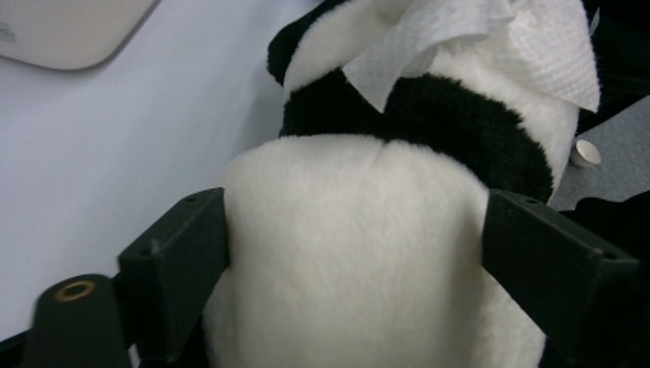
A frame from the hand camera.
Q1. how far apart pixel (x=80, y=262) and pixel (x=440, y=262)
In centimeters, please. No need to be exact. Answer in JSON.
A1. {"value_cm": 17}

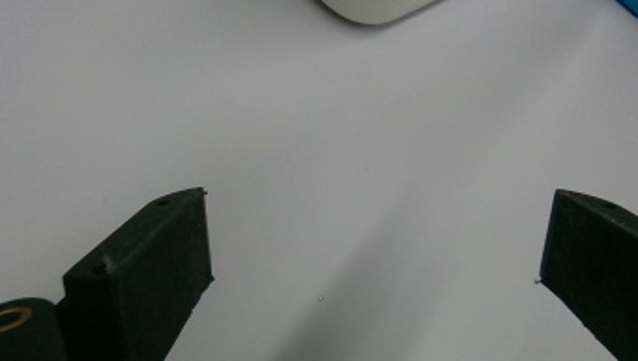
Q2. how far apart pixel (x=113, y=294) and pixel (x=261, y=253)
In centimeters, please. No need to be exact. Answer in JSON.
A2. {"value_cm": 11}

